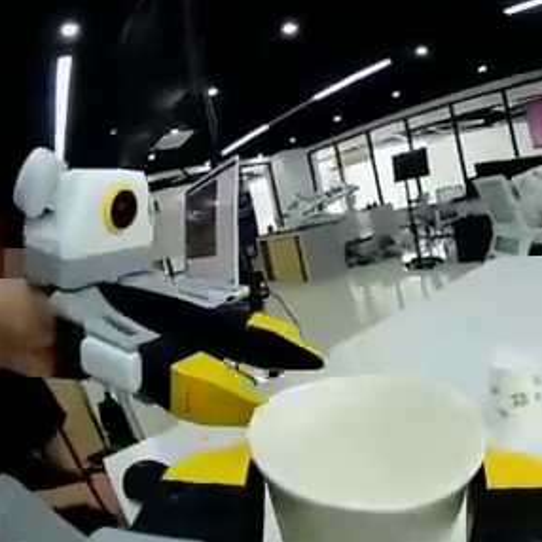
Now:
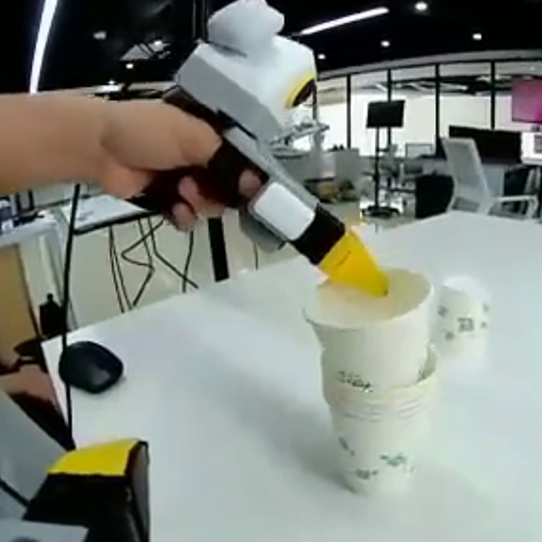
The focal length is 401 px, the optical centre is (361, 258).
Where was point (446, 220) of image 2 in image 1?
[483, 274]
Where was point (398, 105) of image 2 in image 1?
[421, 153]
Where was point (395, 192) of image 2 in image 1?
[435, 239]
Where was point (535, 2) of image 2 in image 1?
[529, 22]
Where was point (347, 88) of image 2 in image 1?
[368, 144]
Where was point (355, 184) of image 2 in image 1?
[395, 239]
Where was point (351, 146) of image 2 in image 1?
[384, 202]
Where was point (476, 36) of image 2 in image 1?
[482, 69]
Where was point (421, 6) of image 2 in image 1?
[421, 51]
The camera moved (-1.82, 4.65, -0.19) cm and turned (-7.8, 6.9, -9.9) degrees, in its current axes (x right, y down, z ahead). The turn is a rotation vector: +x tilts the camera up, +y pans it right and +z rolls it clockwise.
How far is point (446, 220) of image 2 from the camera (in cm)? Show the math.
Match in image 1: (483, 274)
Lens distortion: small
Without the rotation = (483, 274) rotated by (7.8, -6.9, 9.9) degrees = (432, 236)
Parallax in y = 236 - 220 = 16 px
Pixels from centre = 236 - 258 = -22 px
Depth = (focal length · move down - pixels from centre · move ahead) / parallax = (401 · 4.65 - (-22) · (-0.19)) / 16 = (1864.65 - 4.18) / 16 = 1860.47 / 16 = 116.3 cm
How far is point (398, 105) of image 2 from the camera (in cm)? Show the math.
Match in image 1: (421, 153)
Lens distortion: too large to triangulate
Depth by eye ≈ 434.5 cm
